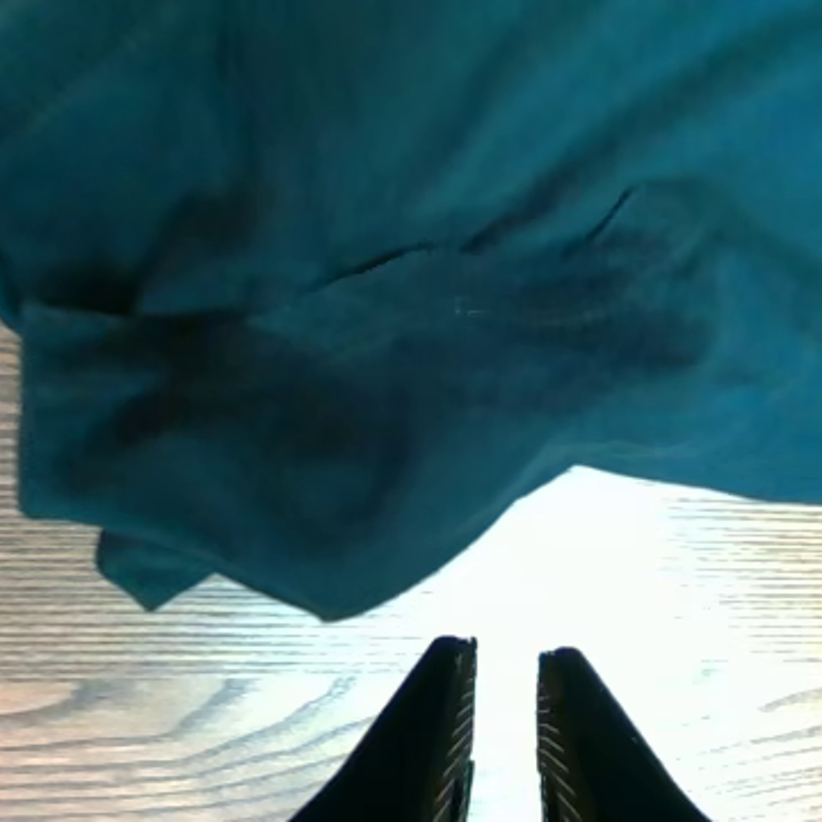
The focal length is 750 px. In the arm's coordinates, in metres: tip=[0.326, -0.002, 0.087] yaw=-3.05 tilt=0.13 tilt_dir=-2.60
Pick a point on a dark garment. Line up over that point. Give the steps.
Dark garment: at (409, 252)
Spot straight below the gripper: (464, 413)
Offset right in the image ≈ -0.011 m
Offset up in the image ≈ 0.037 m
Image right, in the arm's axes = (cos(yaw), sin(yaw)) = (cos(-3.05), sin(-3.05)) = (-0.996, -0.091)
Image up, in the arm's axes = (-sin(yaw), cos(yaw)) = (0.091, -0.996)
Move = offset right × image right + offset up × image up = -0.011 × (-0.996, -0.091) + 0.037 × (0.091, -0.996) = (0.014, -0.036) m
New position = tip + move = (0.326, -0.002) + (0.014, -0.036) = (0.340, -0.038) m
Length of the move = √(0.014² + (-0.036)²) = 0.039 m
Lined up to begin with (within 0.02 m)? 0.039 ≥ 0.02, so no
